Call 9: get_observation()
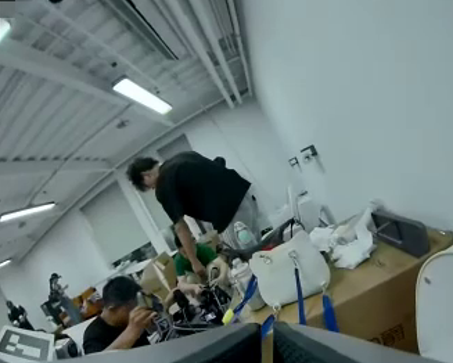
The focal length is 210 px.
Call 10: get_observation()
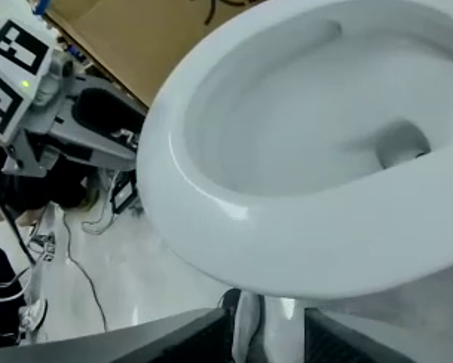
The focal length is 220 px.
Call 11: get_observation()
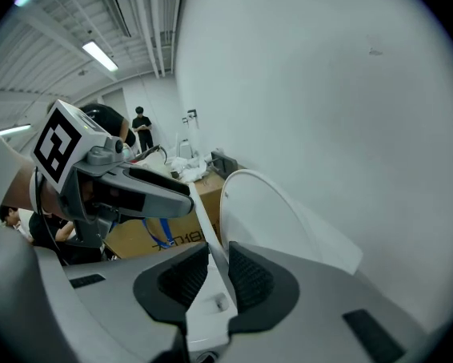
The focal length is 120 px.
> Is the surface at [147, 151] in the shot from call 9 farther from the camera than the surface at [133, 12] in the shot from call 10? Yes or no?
Yes.
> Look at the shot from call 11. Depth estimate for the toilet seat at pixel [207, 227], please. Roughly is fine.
Roughly 130mm.
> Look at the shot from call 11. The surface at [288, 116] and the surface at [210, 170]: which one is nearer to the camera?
The surface at [288, 116].
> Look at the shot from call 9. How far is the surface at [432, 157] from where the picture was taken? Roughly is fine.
Roughly 438mm.
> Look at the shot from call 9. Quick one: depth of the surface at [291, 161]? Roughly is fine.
Roughly 3059mm.
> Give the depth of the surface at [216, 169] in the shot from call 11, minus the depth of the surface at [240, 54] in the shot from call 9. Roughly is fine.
-1895mm.
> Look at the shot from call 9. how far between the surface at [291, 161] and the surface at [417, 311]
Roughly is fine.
Roughly 2858mm.
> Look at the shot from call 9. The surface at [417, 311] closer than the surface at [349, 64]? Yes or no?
Yes.
